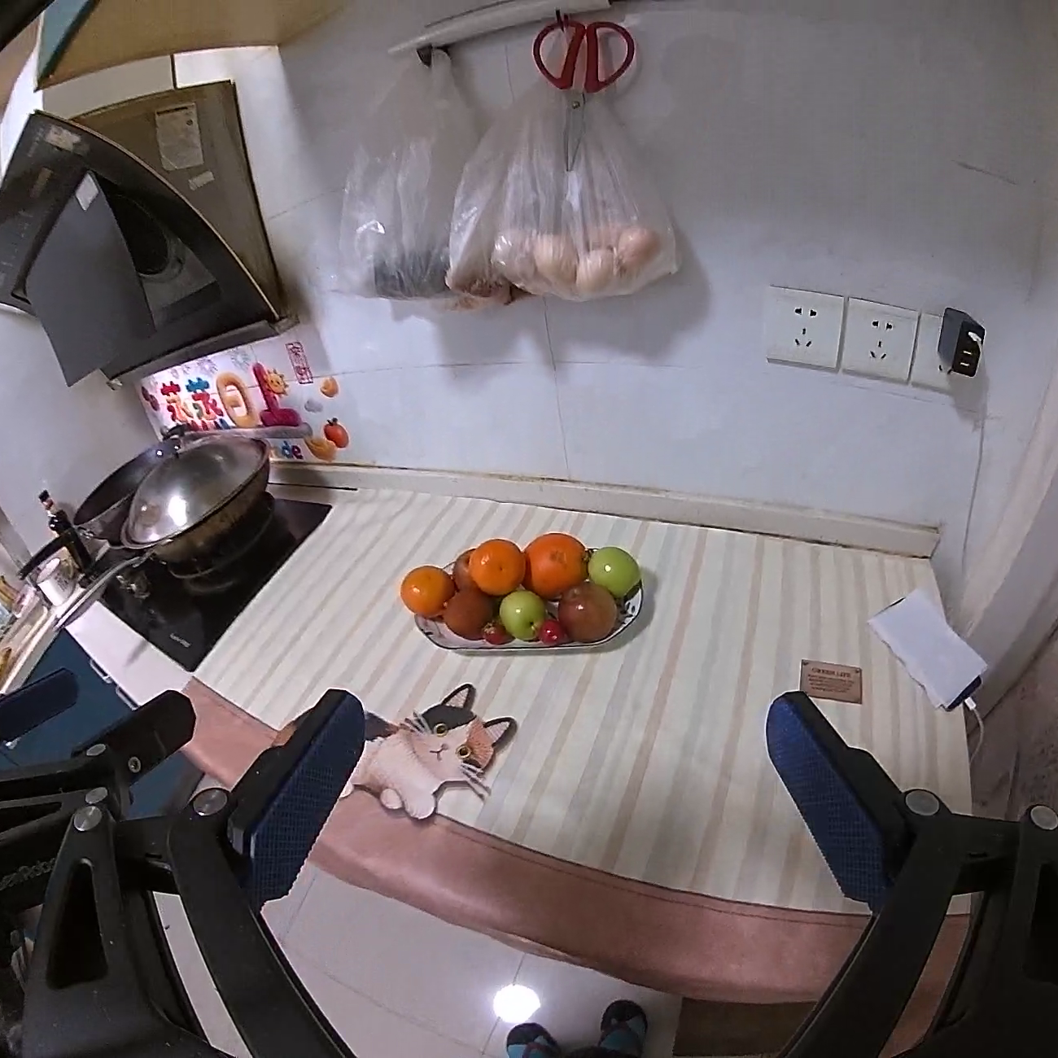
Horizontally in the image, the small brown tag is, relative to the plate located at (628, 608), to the right.
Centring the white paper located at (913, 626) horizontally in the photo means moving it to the left.
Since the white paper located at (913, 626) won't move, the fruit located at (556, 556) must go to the right in the image to meet it.
